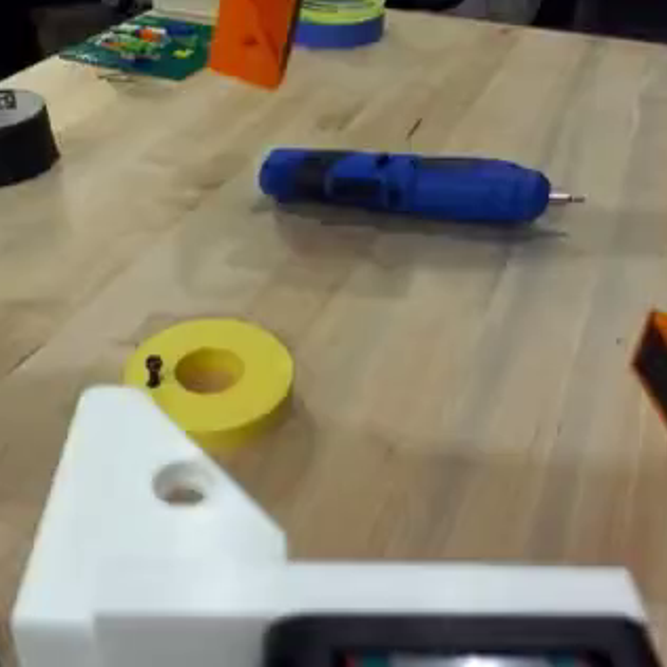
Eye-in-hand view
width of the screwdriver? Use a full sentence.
In reality, the screwdriver is 4.2 centimeters wide.
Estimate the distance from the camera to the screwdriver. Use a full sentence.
The estimated depth of the screwdriver from the camera is 52.9 centimeters.
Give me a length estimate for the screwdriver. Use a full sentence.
The actual length of the screwdriver is close to 23.7 centimeters.
